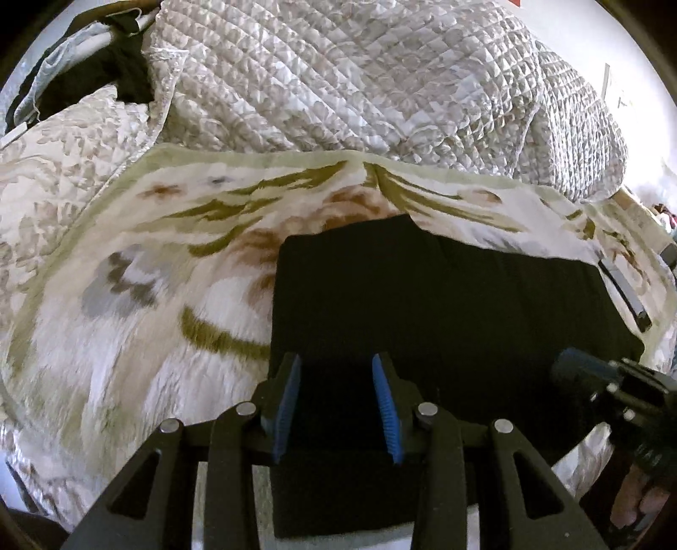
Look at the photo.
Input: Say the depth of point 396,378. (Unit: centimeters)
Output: Approximately 9.7 centimeters.
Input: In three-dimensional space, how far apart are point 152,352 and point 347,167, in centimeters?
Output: roughly 33.3 centimeters
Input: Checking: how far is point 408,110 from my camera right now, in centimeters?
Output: The depth is 39.8 centimeters.
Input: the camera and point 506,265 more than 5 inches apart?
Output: Yes
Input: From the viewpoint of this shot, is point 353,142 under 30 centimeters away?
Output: No
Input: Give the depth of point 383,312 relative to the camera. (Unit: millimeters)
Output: I'd say 163 millimeters.
